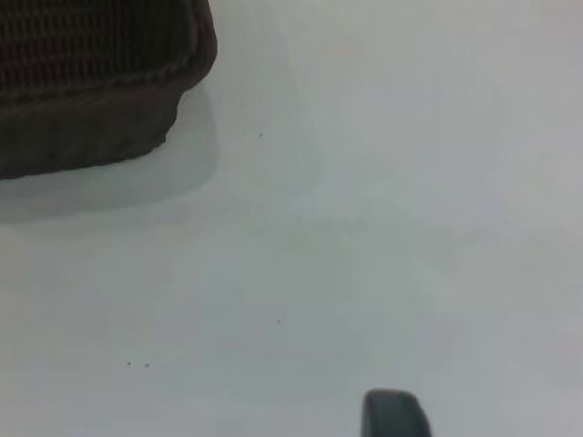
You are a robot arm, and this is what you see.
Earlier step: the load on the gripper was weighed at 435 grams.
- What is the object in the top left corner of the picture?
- It is a dark brown basket, only partly in view.
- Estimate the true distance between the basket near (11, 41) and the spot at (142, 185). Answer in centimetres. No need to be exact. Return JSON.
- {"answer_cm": 13}
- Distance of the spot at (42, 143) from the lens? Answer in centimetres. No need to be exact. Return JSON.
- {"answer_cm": 44}
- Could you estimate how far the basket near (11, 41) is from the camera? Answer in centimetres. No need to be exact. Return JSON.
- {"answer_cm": 53}
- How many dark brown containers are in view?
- Just one.
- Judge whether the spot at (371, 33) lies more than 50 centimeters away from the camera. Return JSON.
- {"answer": true}
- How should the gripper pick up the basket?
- Grip it firmly by the rim.
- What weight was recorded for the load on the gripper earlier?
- The recorded weight was 435 grams.
